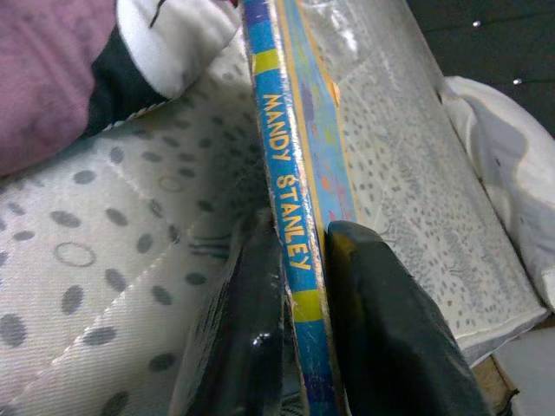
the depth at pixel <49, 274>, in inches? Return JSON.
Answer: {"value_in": 4}
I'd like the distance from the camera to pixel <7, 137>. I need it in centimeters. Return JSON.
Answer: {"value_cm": 8}
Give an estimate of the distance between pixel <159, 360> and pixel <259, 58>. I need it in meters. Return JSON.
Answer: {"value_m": 0.09}
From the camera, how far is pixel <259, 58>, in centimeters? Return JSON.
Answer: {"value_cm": 9}
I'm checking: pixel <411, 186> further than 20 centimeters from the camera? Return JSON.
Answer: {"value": true}
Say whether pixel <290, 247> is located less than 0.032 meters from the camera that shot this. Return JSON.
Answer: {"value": false}
